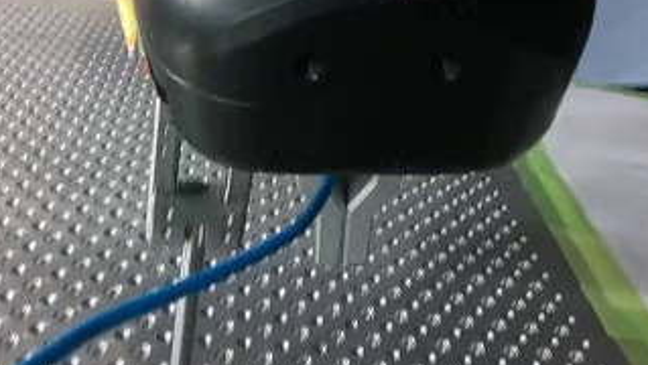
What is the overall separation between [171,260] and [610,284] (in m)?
0.292

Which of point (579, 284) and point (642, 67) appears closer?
point (579, 284)

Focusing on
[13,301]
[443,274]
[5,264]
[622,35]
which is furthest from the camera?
[622,35]

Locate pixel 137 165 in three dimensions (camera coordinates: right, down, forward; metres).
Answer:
(-0.131, -0.012, 0.429)

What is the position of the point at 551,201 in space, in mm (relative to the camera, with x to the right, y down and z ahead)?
(184, 16, 510)

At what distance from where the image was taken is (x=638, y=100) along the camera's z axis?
0.806 meters

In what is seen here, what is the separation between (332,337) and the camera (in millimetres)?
326

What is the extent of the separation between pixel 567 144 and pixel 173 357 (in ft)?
1.653

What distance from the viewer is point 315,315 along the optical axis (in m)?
0.338

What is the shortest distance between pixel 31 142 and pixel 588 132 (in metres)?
0.540

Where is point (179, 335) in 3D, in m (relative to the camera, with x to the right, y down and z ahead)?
(-0.055, 0.058, 0.230)

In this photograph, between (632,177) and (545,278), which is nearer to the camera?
(545,278)

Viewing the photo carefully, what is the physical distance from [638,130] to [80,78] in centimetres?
58.5

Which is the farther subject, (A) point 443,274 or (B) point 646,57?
(B) point 646,57

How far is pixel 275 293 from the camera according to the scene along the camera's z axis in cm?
34.9

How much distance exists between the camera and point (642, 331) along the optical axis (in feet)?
1.273

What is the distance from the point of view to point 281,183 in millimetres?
448

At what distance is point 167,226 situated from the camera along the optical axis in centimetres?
19.6

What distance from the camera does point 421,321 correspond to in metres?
0.352

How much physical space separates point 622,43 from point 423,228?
1.867 ft

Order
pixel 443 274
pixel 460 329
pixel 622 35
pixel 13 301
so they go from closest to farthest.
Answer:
pixel 13 301 < pixel 460 329 < pixel 443 274 < pixel 622 35

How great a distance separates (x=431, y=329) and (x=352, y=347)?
0.053m

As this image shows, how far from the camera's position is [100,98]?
0.503 meters
